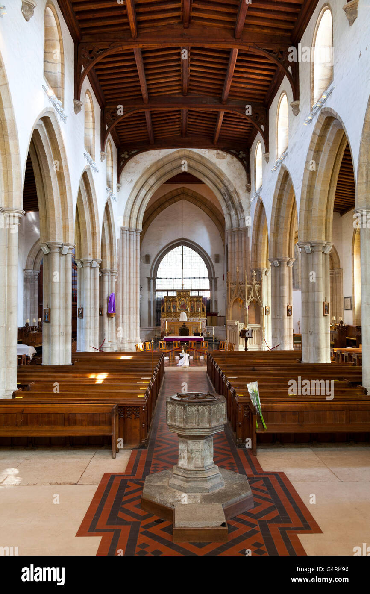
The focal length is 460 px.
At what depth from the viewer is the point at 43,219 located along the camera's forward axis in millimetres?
11242

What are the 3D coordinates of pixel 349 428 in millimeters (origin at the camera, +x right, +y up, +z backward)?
(2353, -1882, -6543)

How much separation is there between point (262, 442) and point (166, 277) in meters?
24.6

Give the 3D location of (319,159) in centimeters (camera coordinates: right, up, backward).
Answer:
(329, 336, -1118)

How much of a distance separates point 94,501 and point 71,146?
927 centimetres

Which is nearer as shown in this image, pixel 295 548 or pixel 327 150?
pixel 295 548

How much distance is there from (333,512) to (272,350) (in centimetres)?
1027

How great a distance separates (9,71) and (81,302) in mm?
8791

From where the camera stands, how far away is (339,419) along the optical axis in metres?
6.61

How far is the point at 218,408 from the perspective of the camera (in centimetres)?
482

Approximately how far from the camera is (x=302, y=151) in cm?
1192

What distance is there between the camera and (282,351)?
13.2 meters

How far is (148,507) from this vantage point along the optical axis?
453 centimetres

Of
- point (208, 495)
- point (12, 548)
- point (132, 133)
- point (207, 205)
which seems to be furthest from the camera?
point (207, 205)

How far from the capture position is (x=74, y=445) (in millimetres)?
6730

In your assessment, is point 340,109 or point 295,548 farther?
point 340,109

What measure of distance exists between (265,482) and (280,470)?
0.48m

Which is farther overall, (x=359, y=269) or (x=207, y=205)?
(x=207, y=205)

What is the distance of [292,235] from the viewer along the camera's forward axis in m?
16.3

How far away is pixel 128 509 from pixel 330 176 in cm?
950

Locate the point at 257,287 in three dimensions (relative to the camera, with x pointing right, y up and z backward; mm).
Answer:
(2908, 367, -18234)

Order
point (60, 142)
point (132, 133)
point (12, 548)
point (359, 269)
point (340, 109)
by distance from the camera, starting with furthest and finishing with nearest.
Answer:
point (359, 269) > point (132, 133) > point (60, 142) > point (340, 109) > point (12, 548)

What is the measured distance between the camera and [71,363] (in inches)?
449
